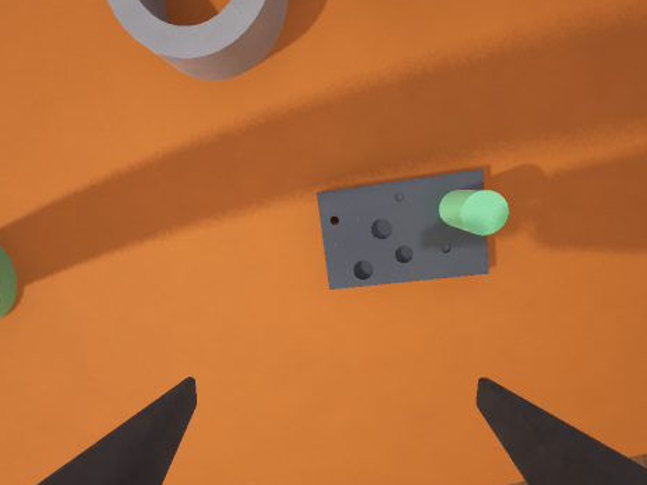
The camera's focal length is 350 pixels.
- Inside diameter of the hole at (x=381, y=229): 0.015m
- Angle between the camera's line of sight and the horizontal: 81°
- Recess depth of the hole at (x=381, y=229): 0.007m
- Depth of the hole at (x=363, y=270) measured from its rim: 0.009m
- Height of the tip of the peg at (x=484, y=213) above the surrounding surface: 0.050m
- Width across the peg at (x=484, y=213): 0.026m
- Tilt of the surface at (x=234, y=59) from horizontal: 90°
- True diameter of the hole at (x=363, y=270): 0.015m
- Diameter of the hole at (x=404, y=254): 0.013m
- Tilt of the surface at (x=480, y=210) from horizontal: 0°
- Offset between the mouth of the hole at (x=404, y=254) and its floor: 0.007m
